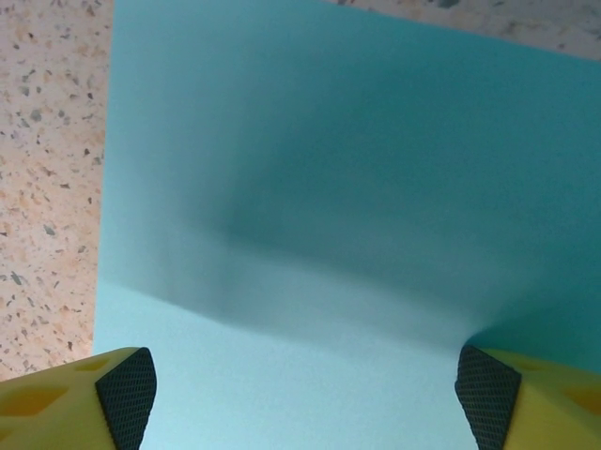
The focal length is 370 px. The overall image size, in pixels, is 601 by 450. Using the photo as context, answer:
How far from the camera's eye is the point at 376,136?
0.271ft

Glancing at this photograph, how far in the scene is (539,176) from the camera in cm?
7.7

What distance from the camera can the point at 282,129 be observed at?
8.8cm

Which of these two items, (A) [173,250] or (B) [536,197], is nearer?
(B) [536,197]

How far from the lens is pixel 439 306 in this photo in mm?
90

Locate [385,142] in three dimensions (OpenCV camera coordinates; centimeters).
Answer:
(1.9, -2.0, 8.3)

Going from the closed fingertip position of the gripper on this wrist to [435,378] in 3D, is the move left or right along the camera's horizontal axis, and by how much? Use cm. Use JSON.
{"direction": "right", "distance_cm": 3.3}

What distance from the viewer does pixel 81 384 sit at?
0.226ft

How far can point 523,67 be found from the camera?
0.072 m

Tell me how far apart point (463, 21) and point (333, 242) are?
0.179ft

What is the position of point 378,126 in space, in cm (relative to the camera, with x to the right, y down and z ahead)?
(1.7, -2.3, 8.2)

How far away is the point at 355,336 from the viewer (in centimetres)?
9.8

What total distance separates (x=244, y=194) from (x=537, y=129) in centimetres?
6.7

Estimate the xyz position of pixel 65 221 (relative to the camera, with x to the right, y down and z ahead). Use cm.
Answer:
(-7.4, -0.2, 11.3)

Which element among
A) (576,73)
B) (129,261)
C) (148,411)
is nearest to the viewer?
(576,73)

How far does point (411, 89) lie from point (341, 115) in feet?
0.052

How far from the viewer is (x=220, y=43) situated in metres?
0.086

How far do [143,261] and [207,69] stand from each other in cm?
5.8

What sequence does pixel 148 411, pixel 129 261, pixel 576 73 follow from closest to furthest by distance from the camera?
1. pixel 576 73
2. pixel 148 411
3. pixel 129 261

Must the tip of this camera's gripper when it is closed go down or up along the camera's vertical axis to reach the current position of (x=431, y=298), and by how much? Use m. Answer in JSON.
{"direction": "up", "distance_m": 0.017}

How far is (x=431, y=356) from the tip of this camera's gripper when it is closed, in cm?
3.2

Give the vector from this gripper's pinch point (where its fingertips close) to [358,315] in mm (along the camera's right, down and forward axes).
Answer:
(13, -12, 3)

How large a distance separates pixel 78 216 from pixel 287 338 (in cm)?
7.3

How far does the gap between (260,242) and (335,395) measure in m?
0.049

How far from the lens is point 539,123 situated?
0.243 feet
